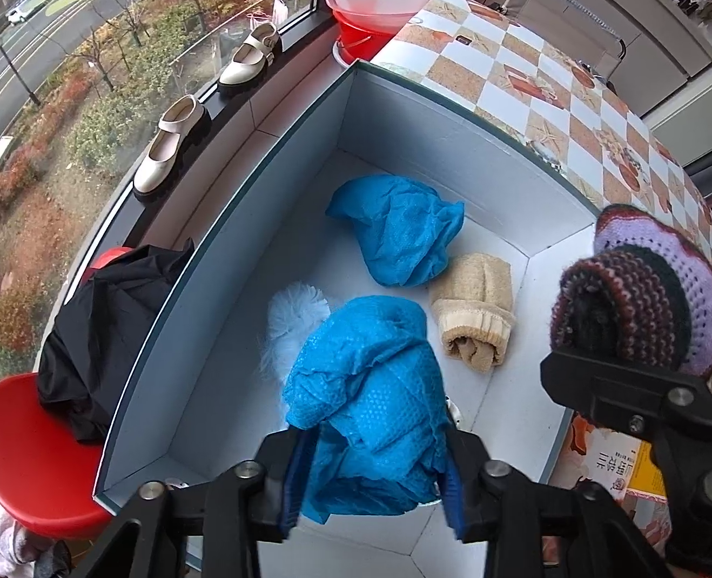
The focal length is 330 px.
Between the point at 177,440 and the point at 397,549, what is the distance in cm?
18.3

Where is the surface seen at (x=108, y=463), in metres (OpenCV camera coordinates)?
(-0.114, 0.074, 0.103)

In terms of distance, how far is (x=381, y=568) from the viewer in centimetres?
16.1

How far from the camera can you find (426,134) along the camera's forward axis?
0.701 feet

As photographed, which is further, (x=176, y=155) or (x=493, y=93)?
(x=176, y=155)

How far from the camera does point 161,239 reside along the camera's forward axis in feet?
2.273

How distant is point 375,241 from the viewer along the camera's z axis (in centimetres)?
21.3

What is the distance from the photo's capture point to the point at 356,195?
214 millimetres

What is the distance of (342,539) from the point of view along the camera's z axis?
0.619 feet

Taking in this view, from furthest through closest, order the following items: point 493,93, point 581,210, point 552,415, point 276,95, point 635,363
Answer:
point 276,95, point 493,93, point 581,210, point 552,415, point 635,363

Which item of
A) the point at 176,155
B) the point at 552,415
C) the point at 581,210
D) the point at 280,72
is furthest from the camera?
the point at 280,72

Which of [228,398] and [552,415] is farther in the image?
[228,398]

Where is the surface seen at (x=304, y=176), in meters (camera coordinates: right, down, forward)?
(-0.037, -0.081, 0.229)

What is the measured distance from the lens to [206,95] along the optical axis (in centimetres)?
68.7

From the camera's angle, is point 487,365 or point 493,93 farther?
point 493,93

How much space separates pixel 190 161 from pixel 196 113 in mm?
121

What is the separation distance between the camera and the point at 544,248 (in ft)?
0.832

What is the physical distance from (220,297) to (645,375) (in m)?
0.200

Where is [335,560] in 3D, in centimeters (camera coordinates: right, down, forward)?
(-1.5, 16.6, 15.4)

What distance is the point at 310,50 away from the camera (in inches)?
34.36

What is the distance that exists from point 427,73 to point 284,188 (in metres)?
0.254

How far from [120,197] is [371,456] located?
788 mm
